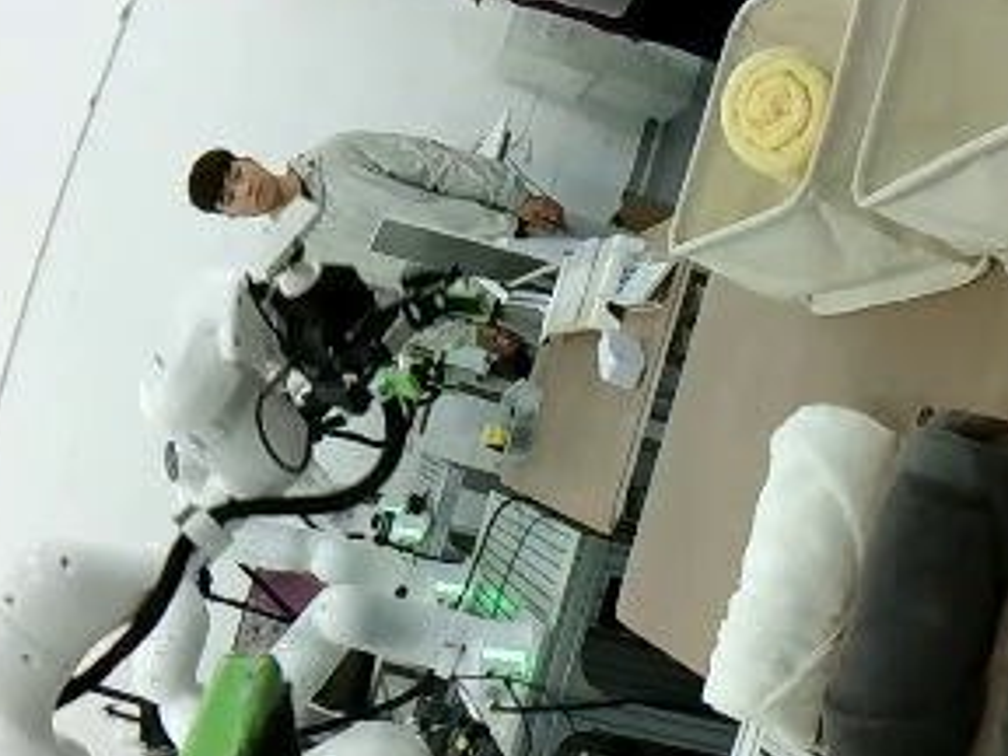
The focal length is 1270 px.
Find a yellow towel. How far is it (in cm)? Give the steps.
Position in the image: (778, 89)
Edges: (751, 165), (796, 51)
Span in the image = sqrt((796 - 751)^2 + (165 - 51)^2) = 123 px
Real span: about 7.8 cm
Distance = focal length * real span / span in the image = 1270 * 7.8 / 123 = 80.5 cm
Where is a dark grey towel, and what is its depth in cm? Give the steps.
Position in the image: (946, 544)
Edges: (858, 592), (996, 629)
Span in the image = sqrt((996 - 858)^2 + (629 - 592)^2) = 143 px
Real span: about 7.6 cm
Distance = focal length * real span / span in the image = 1270 * 7.6 / 143 = 67.5 cm
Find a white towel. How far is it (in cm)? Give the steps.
Position in the image: (778, 635)
Edges: (757, 720), (843, 410)
Span in the image = sqrt((843 - 757)^2 + (720 - 410)^2) = 322 px
Real span: about 20.2 cm
Distance = focal length * real span / span in the image = 1270 * 20.2 / 322 = 79.7 cm
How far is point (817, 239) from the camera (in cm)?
81.3
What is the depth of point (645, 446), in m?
2.034
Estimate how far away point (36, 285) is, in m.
4.207
